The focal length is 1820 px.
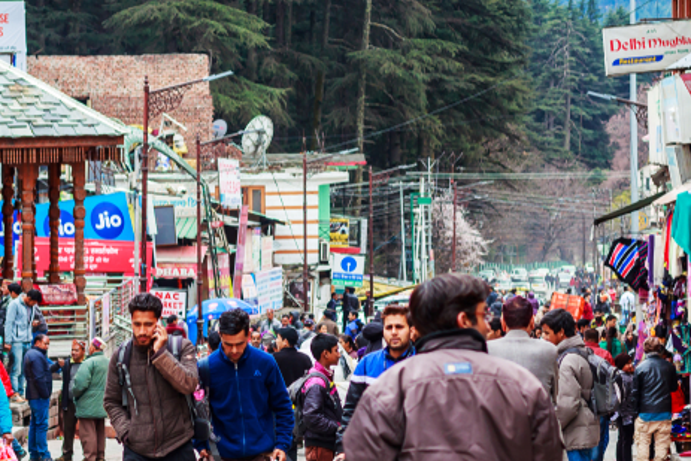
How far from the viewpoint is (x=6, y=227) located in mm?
36577

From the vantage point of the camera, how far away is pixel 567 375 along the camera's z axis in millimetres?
12197

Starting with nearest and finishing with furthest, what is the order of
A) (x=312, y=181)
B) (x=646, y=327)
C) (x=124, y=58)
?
1. (x=646, y=327)
2. (x=124, y=58)
3. (x=312, y=181)

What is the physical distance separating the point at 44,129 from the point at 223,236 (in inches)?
833

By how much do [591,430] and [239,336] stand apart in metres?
2.48

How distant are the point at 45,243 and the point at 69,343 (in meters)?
9.90

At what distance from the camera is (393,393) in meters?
6.37

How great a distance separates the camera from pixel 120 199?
133 feet

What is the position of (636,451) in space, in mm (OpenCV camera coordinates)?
(3731, 2828, 23450)

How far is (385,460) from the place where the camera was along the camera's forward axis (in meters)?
6.31

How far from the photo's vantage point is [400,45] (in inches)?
2937

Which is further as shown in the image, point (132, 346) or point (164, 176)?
point (164, 176)

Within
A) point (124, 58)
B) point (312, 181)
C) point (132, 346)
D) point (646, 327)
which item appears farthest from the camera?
point (312, 181)

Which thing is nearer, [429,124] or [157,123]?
[157,123]

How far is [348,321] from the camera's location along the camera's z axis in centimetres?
5381

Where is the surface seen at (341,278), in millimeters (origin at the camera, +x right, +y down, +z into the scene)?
(-158, 1676, 64086)

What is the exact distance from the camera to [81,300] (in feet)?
116

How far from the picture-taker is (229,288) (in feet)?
186

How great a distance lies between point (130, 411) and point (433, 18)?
65.4 metres

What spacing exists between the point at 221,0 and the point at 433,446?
6658 cm

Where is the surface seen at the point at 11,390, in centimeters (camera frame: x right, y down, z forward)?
(-508, 242, 2774)

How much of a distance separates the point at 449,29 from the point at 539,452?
233 ft

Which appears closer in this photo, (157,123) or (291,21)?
(157,123)
